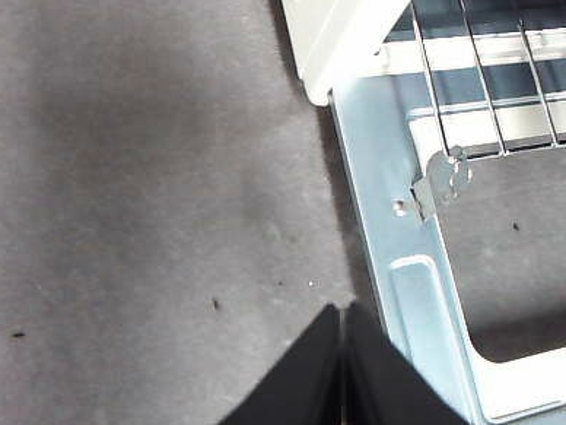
Could you work out the distance between the point at [161, 262] and the point at [375, 146]? Report lengths in m.
Answer: 0.10 m
Can you tell how far the point at [407, 304] is from the camera? Report lengths in m.
Answer: 0.26 m
Between the point at [432, 304] and the point at [552, 230], which is at greater depth?
Answer: the point at [552, 230]
How far does the point at [161, 262] lie from the point of view of this shot? Report lengths in m.
Answer: 0.28 m
Distance from the point at [537, 396] to the point at [533, 73]? Report lengths in m.
Answer: 0.15 m
So how far away from us is the point at [375, 146] in this picture? Report lengths in m.
Answer: 0.27 m
